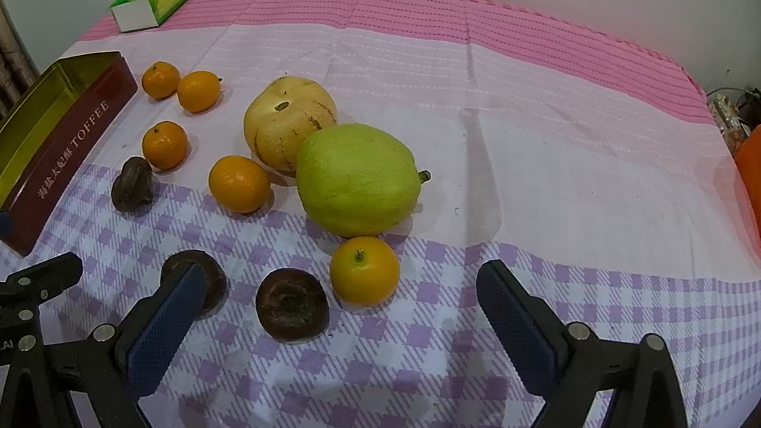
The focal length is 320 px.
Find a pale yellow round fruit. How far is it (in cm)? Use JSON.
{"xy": [291, 107], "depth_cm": 20.1}
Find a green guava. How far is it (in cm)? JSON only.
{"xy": [358, 181], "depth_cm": 15.1}
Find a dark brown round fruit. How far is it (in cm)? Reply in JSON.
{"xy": [291, 304], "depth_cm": 14.8}
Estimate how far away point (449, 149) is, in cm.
23.4
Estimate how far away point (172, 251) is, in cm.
18.9
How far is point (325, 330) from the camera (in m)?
0.160
